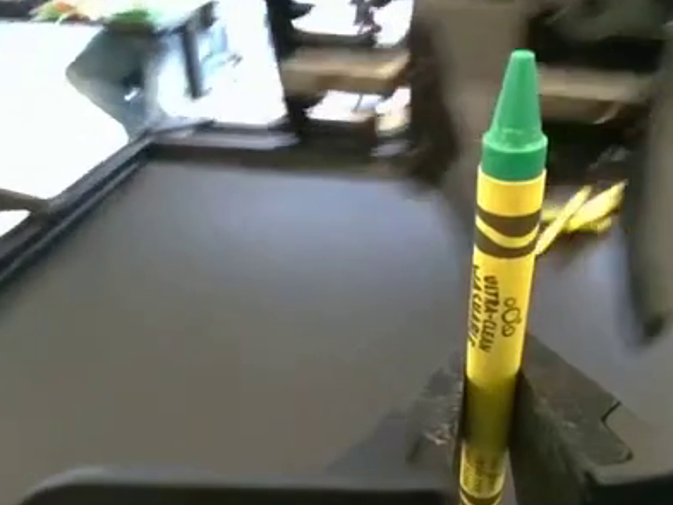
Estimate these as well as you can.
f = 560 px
The Euclidean distance from the green-tipped crayon located at (500, 298) to the spot at pixel (102, 397) measures 26.6 centimetres.
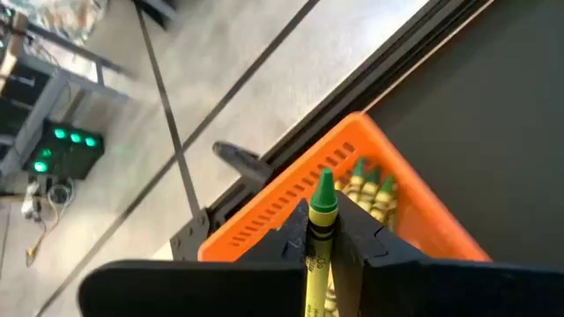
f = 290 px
The Euclidean distance from the green-tipped crayon located at (319, 231) to the orange tray located at (263, 216) measures 10.5 centimetres.
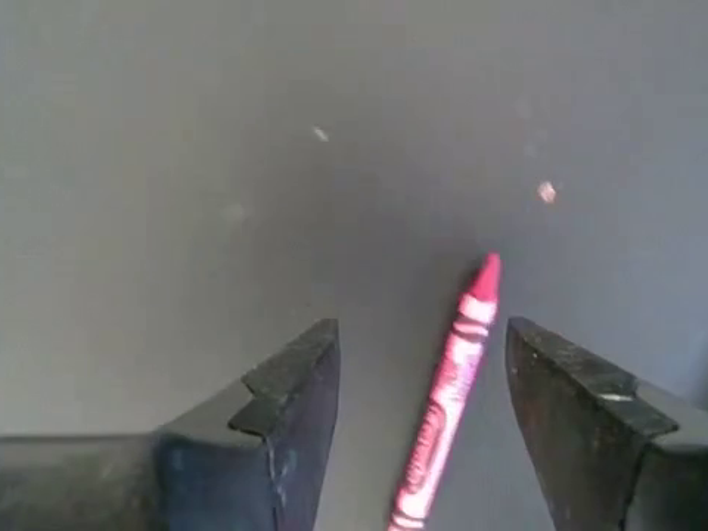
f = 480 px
The Euclidean distance from the pink crayon located at (449, 387) to the spot at pixel (27, 221) measures 11.9 centimetres.
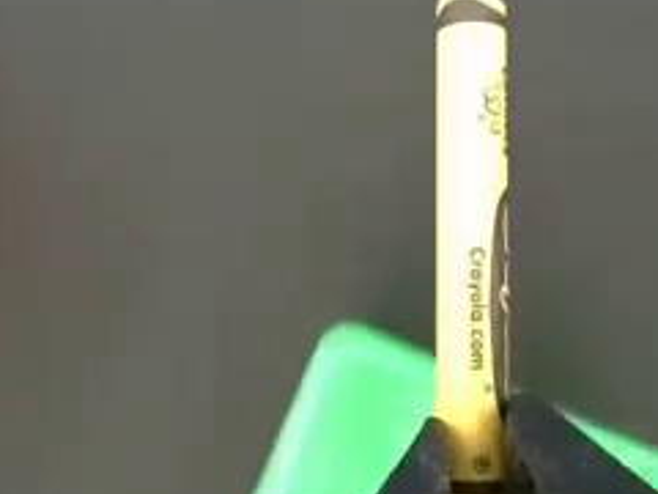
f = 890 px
The Euclidean distance from the spot at pixel (294, 445) to the yellow crayon located at (470, 171) measures 14.5 centimetres.
